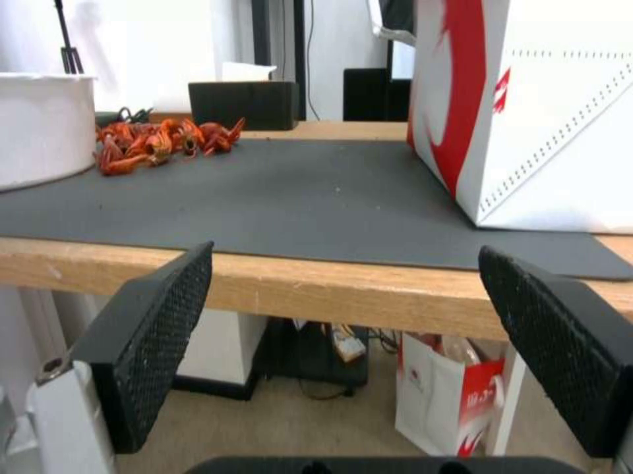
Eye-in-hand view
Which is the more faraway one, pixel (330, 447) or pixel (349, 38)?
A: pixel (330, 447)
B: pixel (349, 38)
B
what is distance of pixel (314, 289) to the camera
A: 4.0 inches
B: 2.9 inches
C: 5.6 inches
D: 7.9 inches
D
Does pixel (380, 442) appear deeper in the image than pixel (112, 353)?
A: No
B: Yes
B
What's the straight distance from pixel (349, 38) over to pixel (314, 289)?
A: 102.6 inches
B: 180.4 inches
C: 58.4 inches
A
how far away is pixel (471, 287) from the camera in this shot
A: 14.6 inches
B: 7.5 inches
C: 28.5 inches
B
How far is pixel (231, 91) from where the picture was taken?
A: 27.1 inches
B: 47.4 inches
A
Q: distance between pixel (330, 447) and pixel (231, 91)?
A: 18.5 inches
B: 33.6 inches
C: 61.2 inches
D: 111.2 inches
B
